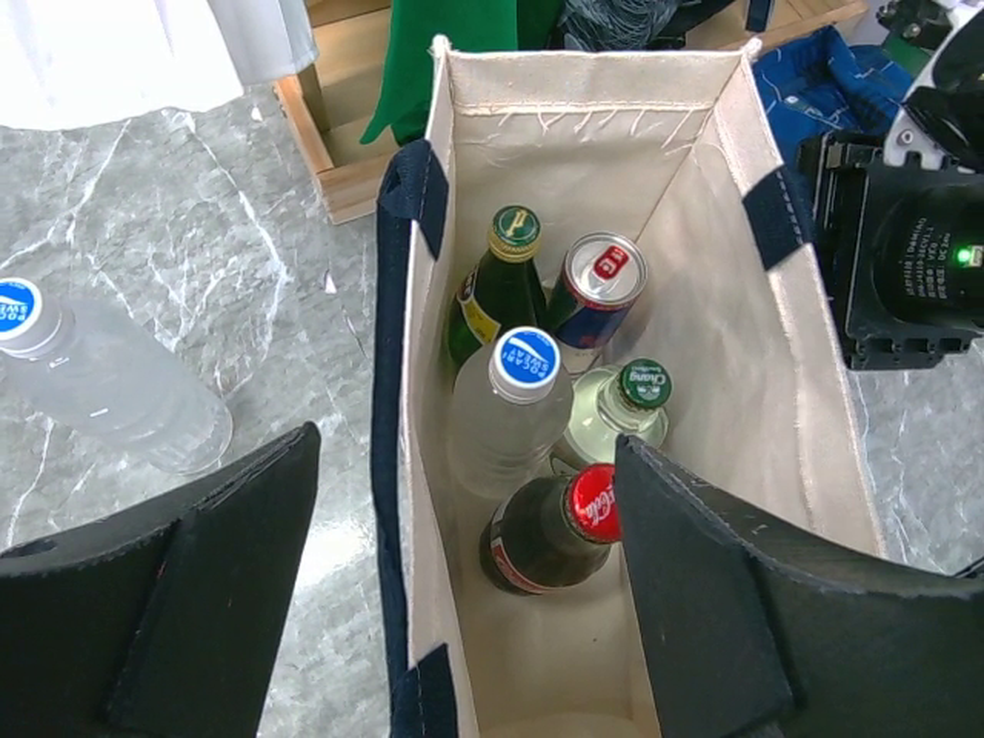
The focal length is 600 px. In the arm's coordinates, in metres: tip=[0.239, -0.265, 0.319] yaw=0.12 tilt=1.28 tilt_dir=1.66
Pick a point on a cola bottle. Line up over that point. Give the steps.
Cola bottle: at (551, 534)
Spot straight below the gripper: (435, 559)
Offset right in the image ≈ 0.041 m
Offset up in the image ≈ -0.007 m, after correcting for the viewing angle (in raw pixels, the point is above the landing spot)
Image right, in the arm's axes = (cos(yaw), sin(yaw)) = (cos(0.12), sin(0.12)) = (0.993, 0.120)
Image up, in the arm's axes = (-sin(yaw), cos(yaw)) = (-0.120, 0.993)
Move = offset right × image right + offset up × image up = 0.041 × (0.993, 0.120) + (-0.007) × (-0.120, 0.993) = (0.042, -0.002) m
Goal = tip + move = (0.239, -0.265) + (0.042, -0.002) = (0.281, -0.267) m
Distance to move = √(0.042² + (-0.002)²) = 0.042 m
Lined up to begin with (within 0.02 m)? 0.042 ≥ 0.02, so no
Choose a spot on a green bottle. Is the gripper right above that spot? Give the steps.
Green bottle: at (500, 299)
Spot straight below the gripper: (435, 559)
Offset right in the image ≈ 0.028 m
Offset up in the image ≈ 0.137 m
Image right, in the arm's axes = (cos(yaw), sin(yaw)) = (cos(0.12), sin(0.12)) = (0.993, 0.120)
Image up, in the arm's axes = (-sin(yaw), cos(yaw)) = (-0.120, 0.993)
Move = offset right × image right + offset up × image up = 0.028 × (0.993, 0.120) + 0.137 × (-0.120, 0.993) = (0.011, 0.139) m
Goal = tip + move = (0.239, -0.265) + (0.011, 0.139) = (0.250, -0.126) m
Distance to move = √(0.011² + 0.139²) = 0.139 m
Lined up (within 0.02 m)? 0.139 ≥ 0.02, so no
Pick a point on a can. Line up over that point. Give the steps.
Can: at (603, 275)
Spot straight below the gripper: (435, 559)
Offset right in the image ≈ 0.092 m
Offset up in the image ≈ 0.159 m
Image right, in the arm's axes = (cos(yaw), sin(yaw)) = (cos(0.12), sin(0.12)) = (0.993, 0.120)
Image up, in the arm's axes = (-sin(yaw), cos(yaw)) = (-0.120, 0.993)
Move = offset right × image right + offset up × image up = 0.092 × (0.993, 0.120) + 0.159 × (-0.120, 0.993) = (0.072, 0.169) m
Goal = tip + move = (0.239, -0.265) + (0.072, 0.169) = (0.311, -0.096) m
Distance to move = √(0.072² + 0.169²) = 0.184 m
Lined up to begin with (within 0.02 m)? 0.184 ≥ 0.02, so no
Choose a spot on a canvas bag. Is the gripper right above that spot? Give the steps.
Canvas bag: at (648, 146)
Spot straight below the gripper: (435, 559)
Offset right in the image ≈ 0.094 m
Offset up in the image ≈ 0.186 m
Image right, in the arm's axes = (cos(yaw), sin(yaw)) = (cos(0.12), sin(0.12)) = (0.993, 0.120)
Image up, in the arm's axes = (-sin(yaw), cos(yaw)) = (-0.120, 0.993)
Move = offset right × image right + offset up × image up = 0.094 × (0.993, 0.120) + 0.186 × (-0.120, 0.993) = (0.071, 0.196) m
Goal = tip + move = (0.239, -0.265) + (0.071, 0.196) = (0.310, -0.069) m
Distance to move = √(0.071² + 0.196²) = 0.208 m
Lined up (within 0.02 m)? 0.208 ≥ 0.02, so no
